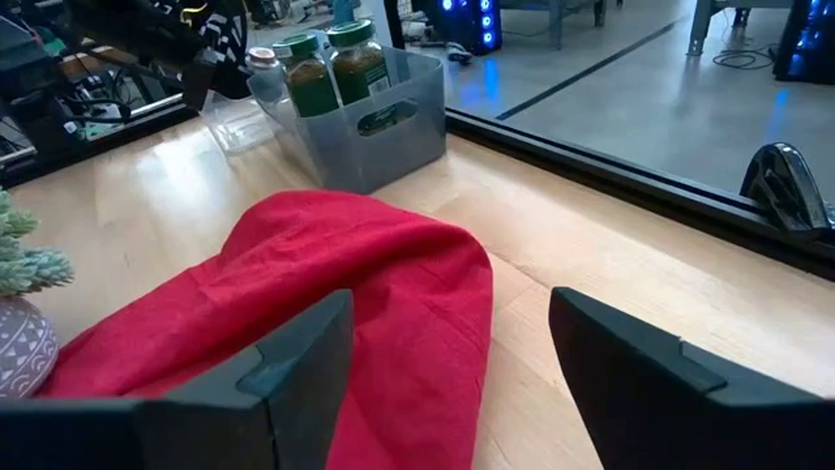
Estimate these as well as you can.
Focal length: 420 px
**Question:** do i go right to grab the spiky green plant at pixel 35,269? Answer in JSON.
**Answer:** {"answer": false}

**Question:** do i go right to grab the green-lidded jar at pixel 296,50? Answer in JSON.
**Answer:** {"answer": false}

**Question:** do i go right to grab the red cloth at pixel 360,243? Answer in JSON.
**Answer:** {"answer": false}

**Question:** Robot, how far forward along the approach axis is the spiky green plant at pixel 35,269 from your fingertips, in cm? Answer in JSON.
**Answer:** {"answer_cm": 12.2}

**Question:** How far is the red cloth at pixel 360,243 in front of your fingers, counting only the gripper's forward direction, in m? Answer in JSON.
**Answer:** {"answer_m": 0.108}

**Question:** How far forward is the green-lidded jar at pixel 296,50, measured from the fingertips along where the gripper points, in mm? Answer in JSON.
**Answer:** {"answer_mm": 361}

